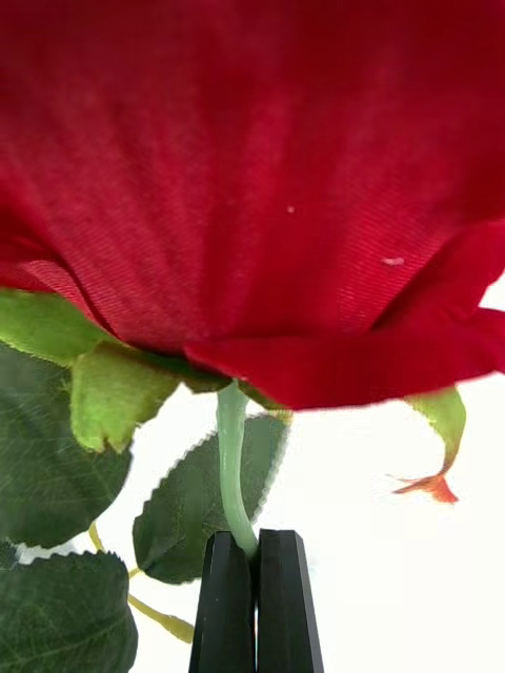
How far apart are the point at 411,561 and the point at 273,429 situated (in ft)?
0.23

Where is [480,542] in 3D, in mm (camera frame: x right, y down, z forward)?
(80, 70, 140)

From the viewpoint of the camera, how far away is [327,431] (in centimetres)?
13.7

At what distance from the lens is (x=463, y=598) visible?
0.479 ft

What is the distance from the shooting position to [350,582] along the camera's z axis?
0.15 m

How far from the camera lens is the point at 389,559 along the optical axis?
0.479 feet

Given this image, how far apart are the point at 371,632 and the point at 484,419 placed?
93 mm

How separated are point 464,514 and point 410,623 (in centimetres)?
4.9

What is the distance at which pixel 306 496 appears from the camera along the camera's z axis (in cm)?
14.4

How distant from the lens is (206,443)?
14.3cm

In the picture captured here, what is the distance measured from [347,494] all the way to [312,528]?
18 mm

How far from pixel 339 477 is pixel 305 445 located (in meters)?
0.02

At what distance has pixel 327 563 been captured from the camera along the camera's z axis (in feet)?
0.49

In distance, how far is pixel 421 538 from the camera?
14.3 cm

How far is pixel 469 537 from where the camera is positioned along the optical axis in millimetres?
140

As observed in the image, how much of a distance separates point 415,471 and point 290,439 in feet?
0.14

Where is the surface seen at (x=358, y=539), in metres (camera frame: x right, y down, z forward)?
(0.039, 0.072, 0.145)

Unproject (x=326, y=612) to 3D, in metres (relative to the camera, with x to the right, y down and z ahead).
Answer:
(0.030, 0.103, 0.154)
